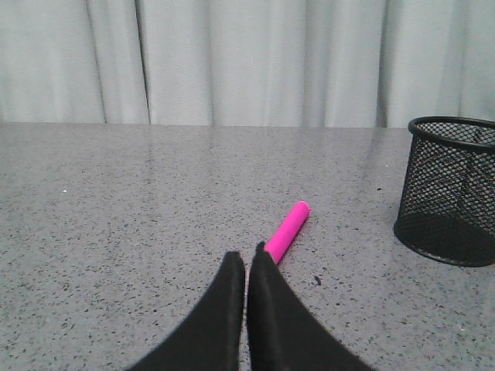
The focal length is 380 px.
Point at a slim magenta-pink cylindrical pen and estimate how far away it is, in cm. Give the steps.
Pixel: (286, 233)
Edges: (280, 225), (296, 236)
Size in the image = sqrt((296 - 280)^2 + (236 - 225)^2) = 19 px
Actual size ≈ 1.6 cm
Distance from the camera = focal length * actual size / size in the image = 380 * 1.6 / 19 = 32.0 cm
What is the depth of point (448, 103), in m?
0.682
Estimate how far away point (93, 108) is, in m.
0.635
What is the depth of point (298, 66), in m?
0.637
